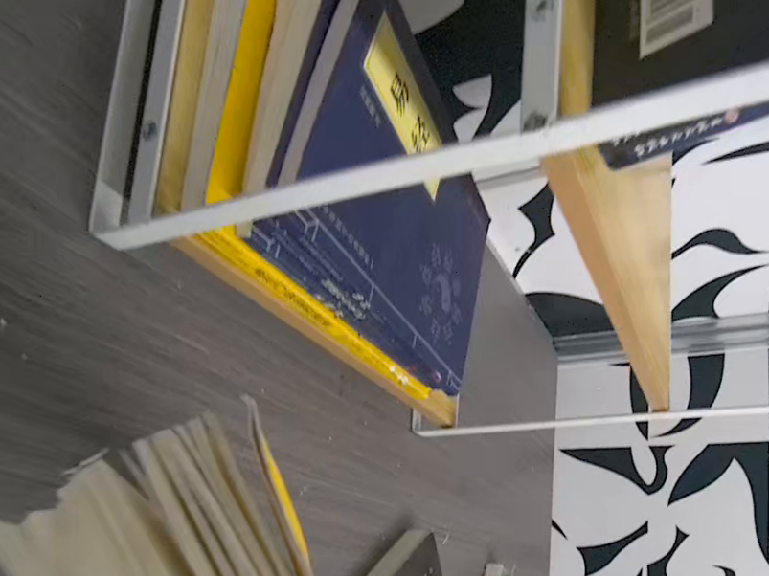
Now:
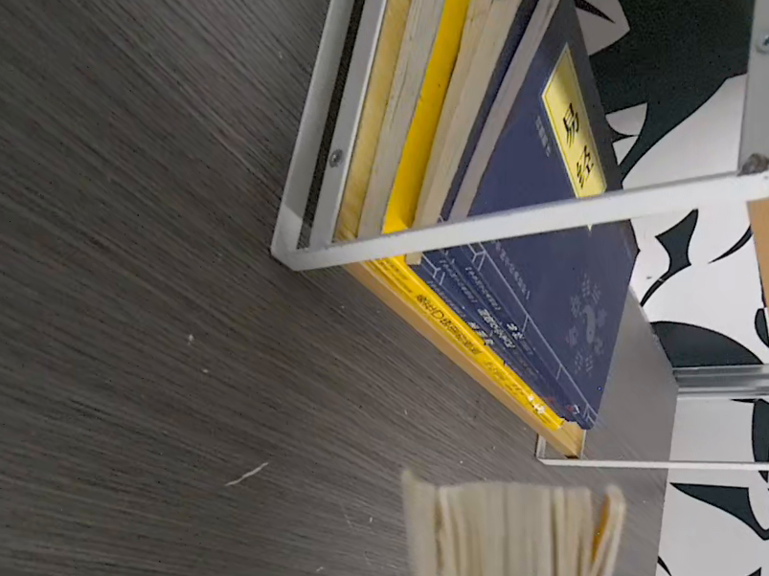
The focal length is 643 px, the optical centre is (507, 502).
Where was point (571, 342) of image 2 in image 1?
[425, 310]
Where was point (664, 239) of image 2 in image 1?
[526, 211]
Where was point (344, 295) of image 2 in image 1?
[177, 272]
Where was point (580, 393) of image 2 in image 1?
[441, 361]
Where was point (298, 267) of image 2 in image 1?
[121, 245]
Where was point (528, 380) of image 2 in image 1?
[385, 350]
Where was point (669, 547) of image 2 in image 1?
[562, 511]
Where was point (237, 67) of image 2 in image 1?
[29, 37]
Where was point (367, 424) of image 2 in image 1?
[221, 404]
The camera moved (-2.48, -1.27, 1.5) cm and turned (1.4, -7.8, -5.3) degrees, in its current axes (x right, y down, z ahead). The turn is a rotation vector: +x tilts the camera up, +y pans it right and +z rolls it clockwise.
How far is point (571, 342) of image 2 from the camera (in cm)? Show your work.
In image 1: (425, 310)
Lens distortion: small, but non-square pixels can throw off triangulation
Depth ≈ 38.7 cm
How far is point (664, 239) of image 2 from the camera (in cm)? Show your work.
In image 1: (526, 211)
Lens distortion: small, but non-square pixels can throw off triangulation
Depth ≈ 69.3 cm
